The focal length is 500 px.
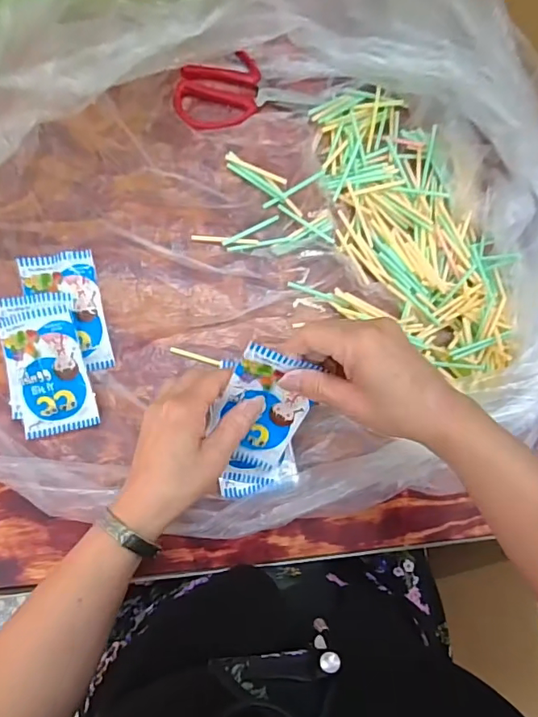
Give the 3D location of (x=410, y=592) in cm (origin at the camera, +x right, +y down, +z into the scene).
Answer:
(14.5, 24.6, 48.1)

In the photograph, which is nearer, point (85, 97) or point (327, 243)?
point (85, 97)

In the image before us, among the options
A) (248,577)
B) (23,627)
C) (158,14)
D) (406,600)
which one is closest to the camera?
(23,627)

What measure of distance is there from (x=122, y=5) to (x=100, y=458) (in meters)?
0.341

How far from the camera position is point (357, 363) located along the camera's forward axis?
336mm

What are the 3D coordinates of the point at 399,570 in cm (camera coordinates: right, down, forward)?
(13.4, 22.4, 48.7)

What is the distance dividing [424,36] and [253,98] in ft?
0.506

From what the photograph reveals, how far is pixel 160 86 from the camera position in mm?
520

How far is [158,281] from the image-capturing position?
0.486 meters

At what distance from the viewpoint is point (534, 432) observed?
45.1cm

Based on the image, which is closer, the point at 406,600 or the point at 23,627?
the point at 23,627

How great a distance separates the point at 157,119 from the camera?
0.518m

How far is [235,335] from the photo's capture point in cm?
48.2

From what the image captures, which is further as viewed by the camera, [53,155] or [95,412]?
[53,155]

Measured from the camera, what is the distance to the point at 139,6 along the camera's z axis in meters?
0.422

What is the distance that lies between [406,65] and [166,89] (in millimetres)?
211

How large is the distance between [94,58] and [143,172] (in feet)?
0.290

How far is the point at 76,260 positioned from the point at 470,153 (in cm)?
37.7

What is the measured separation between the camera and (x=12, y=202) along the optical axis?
0.479 meters

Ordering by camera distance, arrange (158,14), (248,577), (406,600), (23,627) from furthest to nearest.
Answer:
1. (406,600)
2. (158,14)
3. (248,577)
4. (23,627)

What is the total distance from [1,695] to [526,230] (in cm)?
56.4

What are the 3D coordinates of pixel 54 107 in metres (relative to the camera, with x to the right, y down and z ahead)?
(-0.164, -0.178, 0.426)

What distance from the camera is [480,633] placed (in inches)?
22.48
